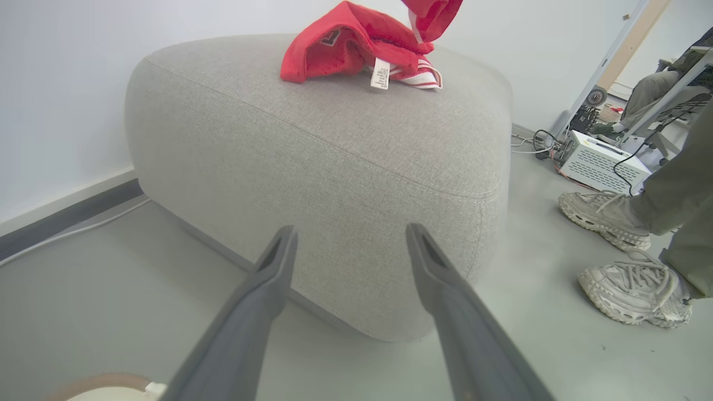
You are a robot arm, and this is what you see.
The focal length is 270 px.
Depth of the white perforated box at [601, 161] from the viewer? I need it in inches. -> 44.4 inches
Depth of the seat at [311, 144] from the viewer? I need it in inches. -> 11.5 inches
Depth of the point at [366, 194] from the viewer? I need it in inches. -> 11.0 inches
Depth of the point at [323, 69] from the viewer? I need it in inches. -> 12.8 inches
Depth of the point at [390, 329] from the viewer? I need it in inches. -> 13.8 inches
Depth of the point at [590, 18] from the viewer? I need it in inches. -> 43.6 inches
